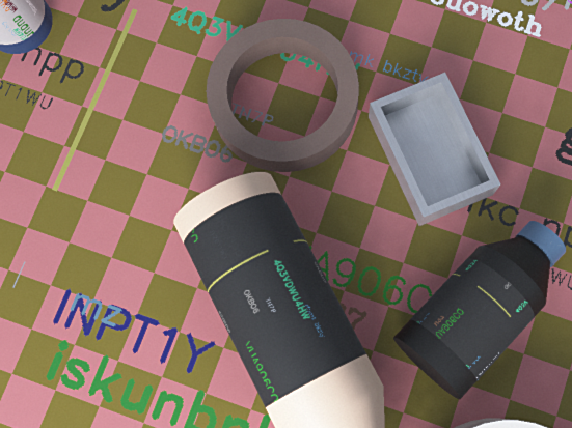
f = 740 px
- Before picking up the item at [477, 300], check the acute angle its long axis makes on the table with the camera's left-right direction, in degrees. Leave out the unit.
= 46
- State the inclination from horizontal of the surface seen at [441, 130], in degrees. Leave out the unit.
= 0
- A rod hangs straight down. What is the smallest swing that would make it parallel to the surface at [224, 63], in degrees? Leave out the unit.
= 90
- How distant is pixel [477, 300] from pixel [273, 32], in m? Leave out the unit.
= 0.231
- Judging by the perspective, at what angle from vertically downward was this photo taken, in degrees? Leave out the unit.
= 15
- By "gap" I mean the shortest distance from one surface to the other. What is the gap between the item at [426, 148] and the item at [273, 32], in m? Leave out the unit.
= 0.008
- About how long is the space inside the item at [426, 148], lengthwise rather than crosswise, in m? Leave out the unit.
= 0.076
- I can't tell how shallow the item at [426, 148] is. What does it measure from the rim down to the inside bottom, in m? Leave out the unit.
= 0.020
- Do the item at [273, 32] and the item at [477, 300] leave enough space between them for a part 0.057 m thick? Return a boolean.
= true
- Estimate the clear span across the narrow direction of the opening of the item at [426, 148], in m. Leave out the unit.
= 0.045
